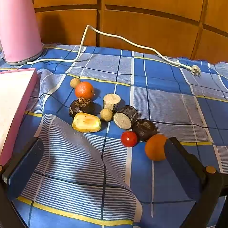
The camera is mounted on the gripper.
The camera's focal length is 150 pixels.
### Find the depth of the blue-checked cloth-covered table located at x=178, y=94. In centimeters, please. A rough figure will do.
~34 cm

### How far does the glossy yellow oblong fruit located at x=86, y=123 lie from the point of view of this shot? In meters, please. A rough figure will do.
~0.23 m

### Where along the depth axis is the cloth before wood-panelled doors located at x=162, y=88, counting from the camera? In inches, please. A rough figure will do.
~14 in

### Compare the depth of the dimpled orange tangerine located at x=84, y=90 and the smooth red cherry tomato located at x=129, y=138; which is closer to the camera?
the smooth red cherry tomato

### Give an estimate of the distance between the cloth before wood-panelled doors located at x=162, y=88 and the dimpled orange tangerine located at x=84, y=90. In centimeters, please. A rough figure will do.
~20 cm

